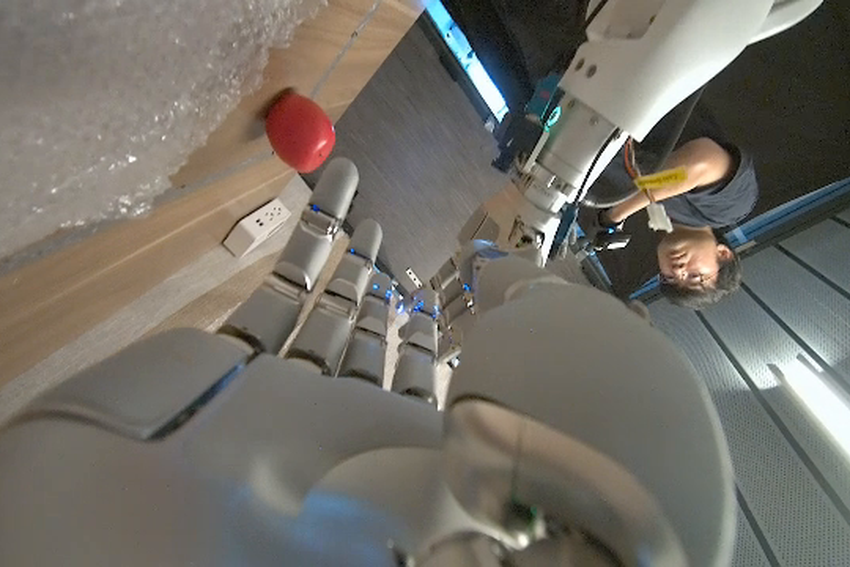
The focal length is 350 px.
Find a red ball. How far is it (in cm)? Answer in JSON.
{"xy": [298, 123], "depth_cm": 38.9}
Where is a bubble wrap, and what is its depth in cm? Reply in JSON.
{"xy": [63, 95], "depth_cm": 17.6}
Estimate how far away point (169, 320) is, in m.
0.566
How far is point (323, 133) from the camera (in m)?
0.406
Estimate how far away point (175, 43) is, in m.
0.208
